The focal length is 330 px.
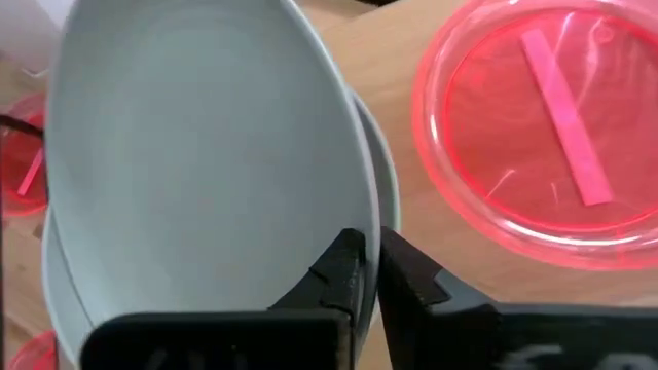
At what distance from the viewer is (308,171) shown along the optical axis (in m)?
0.113

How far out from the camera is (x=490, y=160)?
0.174 metres

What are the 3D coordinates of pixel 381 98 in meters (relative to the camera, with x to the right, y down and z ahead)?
(0.026, -0.050, 0.192)

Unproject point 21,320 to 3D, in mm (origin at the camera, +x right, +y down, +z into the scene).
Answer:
(-358, 154, 378)

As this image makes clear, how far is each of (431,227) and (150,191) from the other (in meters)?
0.139

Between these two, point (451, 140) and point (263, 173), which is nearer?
point (263, 173)

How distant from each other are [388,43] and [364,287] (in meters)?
0.156

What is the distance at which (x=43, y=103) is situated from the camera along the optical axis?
43.7cm

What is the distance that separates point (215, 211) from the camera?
0.465 ft

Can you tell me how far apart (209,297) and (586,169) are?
18.9 centimetres

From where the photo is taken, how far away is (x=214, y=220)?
14.3 centimetres

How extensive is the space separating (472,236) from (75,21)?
0.202 m

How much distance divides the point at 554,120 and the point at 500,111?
27 mm

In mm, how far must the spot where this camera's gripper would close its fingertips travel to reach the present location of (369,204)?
21

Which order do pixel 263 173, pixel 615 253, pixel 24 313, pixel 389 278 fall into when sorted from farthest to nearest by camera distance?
pixel 24 313 > pixel 615 253 > pixel 263 173 > pixel 389 278

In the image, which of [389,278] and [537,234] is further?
[537,234]

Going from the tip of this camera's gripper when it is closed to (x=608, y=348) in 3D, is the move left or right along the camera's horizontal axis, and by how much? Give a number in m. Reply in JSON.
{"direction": "right", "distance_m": 0.019}

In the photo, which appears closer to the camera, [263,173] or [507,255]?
[263,173]

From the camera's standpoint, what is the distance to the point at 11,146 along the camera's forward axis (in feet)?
1.422

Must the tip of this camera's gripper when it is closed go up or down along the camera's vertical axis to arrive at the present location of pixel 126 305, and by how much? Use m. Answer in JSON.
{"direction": "down", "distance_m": 0.037}

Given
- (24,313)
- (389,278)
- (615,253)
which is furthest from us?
(24,313)

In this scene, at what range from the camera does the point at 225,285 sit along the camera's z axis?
0.144 m

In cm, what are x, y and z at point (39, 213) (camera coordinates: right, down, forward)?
(-36.3, 3.5, 40.6)

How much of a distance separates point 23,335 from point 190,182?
0.405m

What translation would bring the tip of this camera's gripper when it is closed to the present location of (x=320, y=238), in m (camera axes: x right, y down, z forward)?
(-0.016, 0.000, 0.008)

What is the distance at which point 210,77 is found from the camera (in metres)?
0.127

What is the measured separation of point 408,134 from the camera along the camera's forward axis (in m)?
0.185
